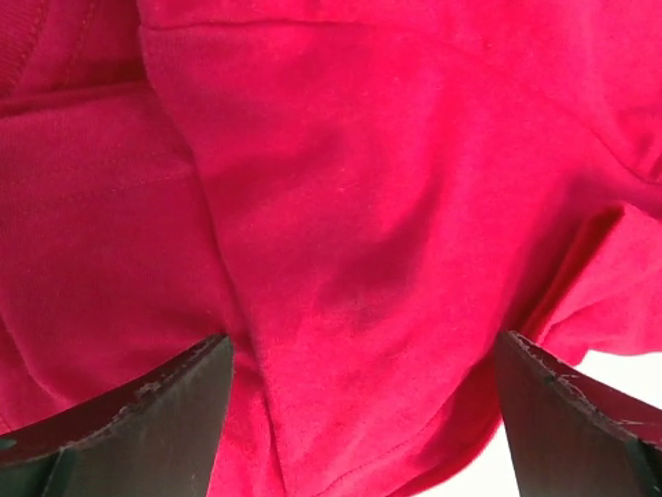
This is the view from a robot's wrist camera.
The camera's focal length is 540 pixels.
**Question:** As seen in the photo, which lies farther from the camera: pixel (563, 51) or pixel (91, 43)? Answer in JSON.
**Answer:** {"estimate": "pixel (563, 51)"}

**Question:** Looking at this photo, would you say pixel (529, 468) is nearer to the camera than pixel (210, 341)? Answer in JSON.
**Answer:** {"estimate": true}

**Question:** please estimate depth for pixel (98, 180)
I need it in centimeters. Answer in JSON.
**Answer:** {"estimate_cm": 12.0}

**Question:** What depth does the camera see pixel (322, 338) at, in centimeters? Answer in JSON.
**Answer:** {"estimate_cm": 15.4}

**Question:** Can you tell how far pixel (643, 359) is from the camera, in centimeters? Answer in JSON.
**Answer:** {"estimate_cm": 29.1}

